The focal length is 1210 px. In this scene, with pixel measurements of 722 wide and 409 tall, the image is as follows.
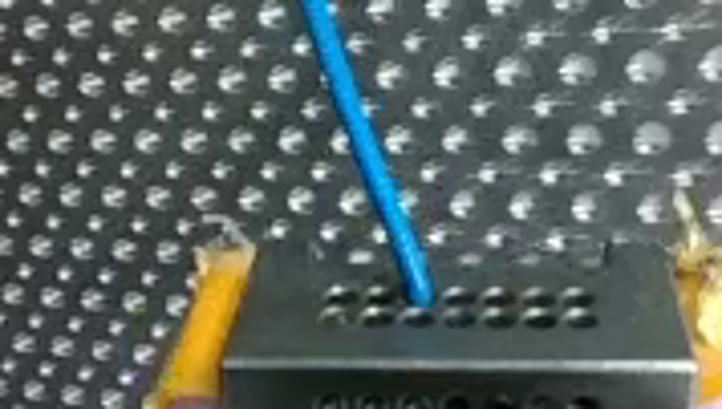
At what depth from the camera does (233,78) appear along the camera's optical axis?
1.322 feet

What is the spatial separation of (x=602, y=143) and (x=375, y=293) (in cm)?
23.5

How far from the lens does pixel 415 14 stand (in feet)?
1.175

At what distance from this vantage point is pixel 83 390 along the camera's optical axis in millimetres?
481

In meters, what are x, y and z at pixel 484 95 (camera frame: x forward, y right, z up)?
(0.354, 0.036, 0.032)

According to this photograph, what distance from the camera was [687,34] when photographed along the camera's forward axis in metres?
0.318

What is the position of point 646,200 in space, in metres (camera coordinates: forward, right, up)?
(0.336, 0.080, 0.001)

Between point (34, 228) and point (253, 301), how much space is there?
14.59 inches

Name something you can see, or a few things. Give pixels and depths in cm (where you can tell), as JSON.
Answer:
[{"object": "dark connector block", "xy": [452, 330], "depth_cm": 10.9}, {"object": "blue cable", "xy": [310, 10]}]

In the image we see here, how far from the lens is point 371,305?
0.113 metres

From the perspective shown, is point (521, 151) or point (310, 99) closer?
point (521, 151)

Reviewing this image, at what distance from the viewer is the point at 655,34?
32.2cm

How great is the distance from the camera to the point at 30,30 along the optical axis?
441mm

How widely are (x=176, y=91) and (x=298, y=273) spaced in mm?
304

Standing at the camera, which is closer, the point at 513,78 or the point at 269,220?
the point at 513,78

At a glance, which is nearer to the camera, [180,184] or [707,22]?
[707,22]

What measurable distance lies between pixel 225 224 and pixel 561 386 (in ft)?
1.059

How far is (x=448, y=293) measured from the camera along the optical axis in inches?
4.49
